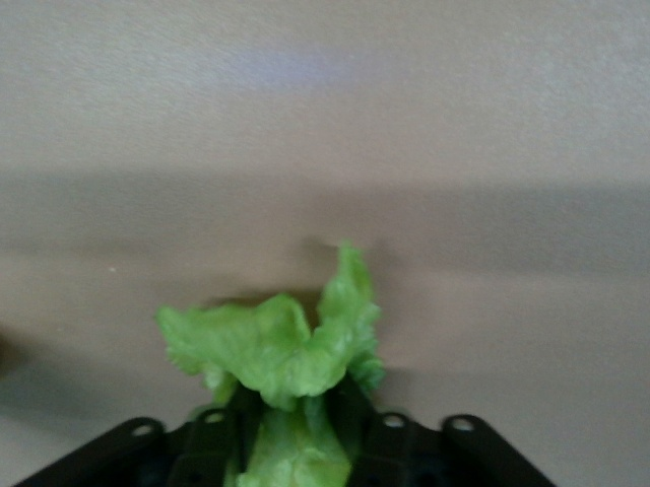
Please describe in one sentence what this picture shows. The picture shows a black gripper holding a green lettuce leaf in front of a plain greyish-beige surface marked by soft shadows.
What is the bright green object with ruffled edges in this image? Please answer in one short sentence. It is a piece of leafy green vegetable that resembles lettuce.
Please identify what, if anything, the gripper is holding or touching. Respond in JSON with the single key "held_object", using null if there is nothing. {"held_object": "lettuce leaf"}
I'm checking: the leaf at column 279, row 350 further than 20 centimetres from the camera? No
